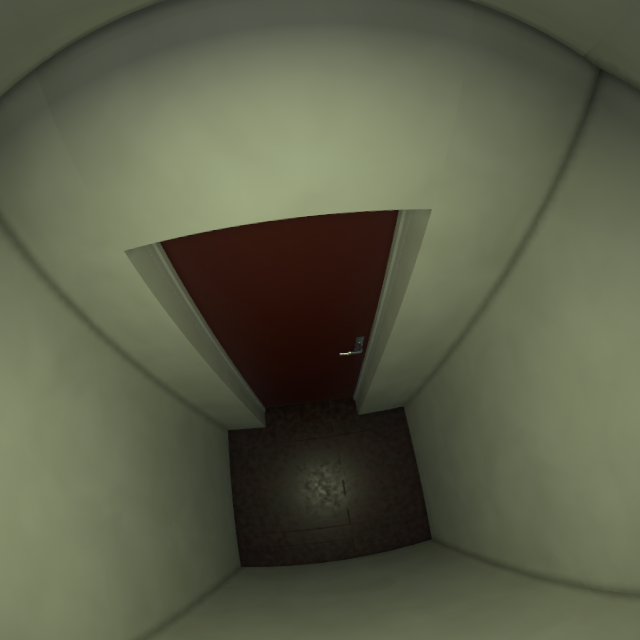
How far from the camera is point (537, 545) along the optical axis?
0.630 m

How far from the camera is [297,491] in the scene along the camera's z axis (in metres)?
1.979

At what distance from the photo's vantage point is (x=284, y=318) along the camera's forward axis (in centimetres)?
125.5

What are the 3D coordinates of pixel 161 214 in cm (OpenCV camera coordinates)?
(-35.3, -23.5, 54.3)

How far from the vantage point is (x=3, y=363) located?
0.394 m

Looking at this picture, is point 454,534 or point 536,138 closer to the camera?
point 536,138

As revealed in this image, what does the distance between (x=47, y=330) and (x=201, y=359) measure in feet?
2.111

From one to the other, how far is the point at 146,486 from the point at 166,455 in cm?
25.2

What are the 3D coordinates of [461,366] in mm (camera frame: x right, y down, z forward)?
(717, 236, 1323)

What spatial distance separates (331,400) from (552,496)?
75.07 inches

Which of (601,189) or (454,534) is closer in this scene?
(601,189)

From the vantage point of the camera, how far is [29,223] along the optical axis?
1.407ft

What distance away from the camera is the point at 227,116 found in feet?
1.313

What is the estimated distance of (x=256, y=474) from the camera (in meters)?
2.053

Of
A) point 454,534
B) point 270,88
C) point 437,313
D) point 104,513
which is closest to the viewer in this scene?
point 270,88

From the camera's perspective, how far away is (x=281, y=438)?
2221mm

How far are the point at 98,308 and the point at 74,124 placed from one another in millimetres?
614

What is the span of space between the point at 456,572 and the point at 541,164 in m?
1.755

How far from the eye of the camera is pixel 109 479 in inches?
28.21

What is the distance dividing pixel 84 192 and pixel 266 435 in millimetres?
2188

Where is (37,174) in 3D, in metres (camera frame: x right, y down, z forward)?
(-0.617, -0.318, 0.347)

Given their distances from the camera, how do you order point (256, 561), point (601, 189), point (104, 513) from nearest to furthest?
point (601, 189), point (104, 513), point (256, 561)

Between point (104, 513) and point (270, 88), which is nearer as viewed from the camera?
point (270, 88)
